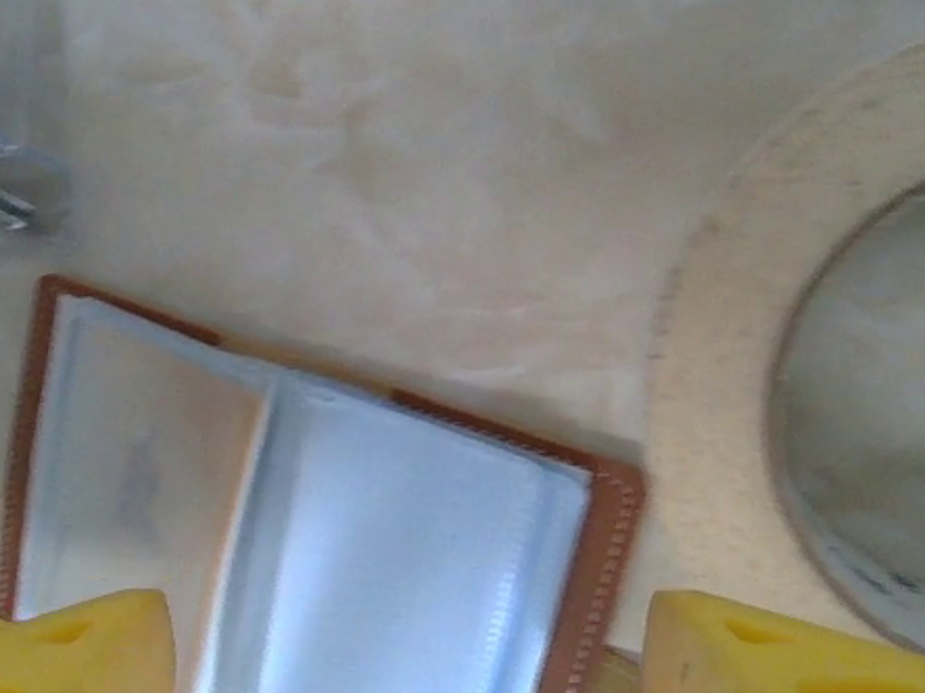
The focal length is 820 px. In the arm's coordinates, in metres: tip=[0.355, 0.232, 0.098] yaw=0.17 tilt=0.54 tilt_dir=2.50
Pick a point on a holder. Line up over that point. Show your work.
Holder: at (341, 595)
Where the gripper would land: (550, 475)
Offset right in the image: about -0.047 m
Offset up in the image: about -0.032 m
Image right, in the arm's axes = (cos(yaw), sin(yaw)) = (cos(0.17), sin(0.17)) = (0.986, 0.169)
Image up, in the arm's axes = (-sin(yaw), cos(yaw)) = (-0.169, 0.986)
Move = offset right * image right + offset up * image up = -0.047 * (0.986, 0.169) + (-0.032) * (-0.169, 0.986) = (-0.041, -0.039) m
Goal = tip + move = (0.355, 0.232) + (-0.041, -0.039) = (0.314, 0.193) m
Length of the move = sqrt((-0.041)^2 + (-0.039)^2) = 0.057 m
Already lined up (within 0.02 m)? 0.057 >= 0.02, so no
